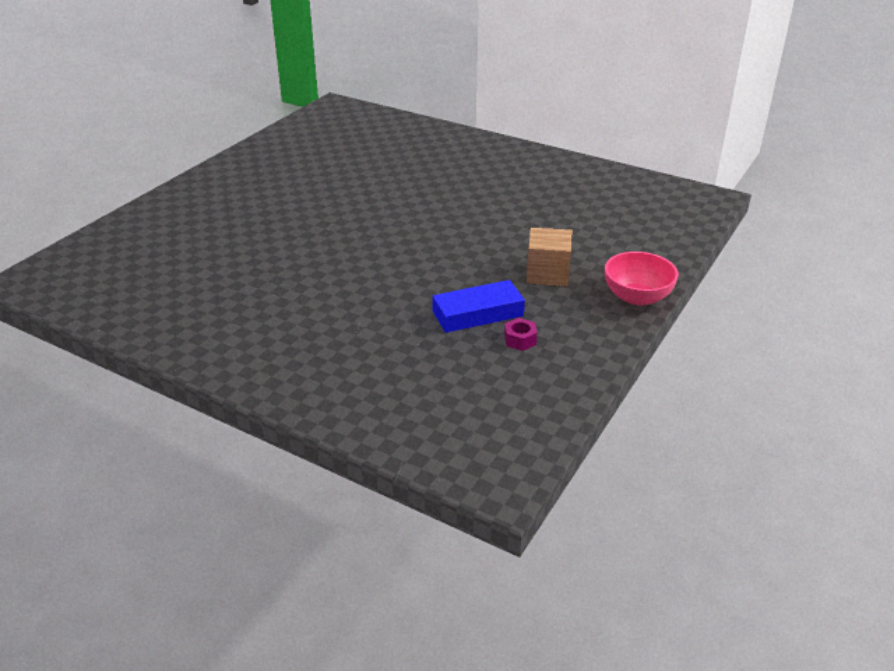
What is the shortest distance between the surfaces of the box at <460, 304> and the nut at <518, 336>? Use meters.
approximately 0.021m
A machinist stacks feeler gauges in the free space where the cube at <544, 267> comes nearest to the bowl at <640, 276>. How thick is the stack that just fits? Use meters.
approximately 0.040m
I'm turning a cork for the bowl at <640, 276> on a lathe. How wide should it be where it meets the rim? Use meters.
approximately 0.075m
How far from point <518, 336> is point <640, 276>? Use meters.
approximately 0.193m
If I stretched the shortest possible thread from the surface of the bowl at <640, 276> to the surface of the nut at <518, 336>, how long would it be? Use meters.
approximately 0.104m
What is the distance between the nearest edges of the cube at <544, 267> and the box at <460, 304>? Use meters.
approximately 0.034m
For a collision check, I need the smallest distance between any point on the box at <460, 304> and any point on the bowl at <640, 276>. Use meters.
approximately 0.098m
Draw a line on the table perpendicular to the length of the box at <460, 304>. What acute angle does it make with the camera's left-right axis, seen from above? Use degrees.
approximately 70 degrees
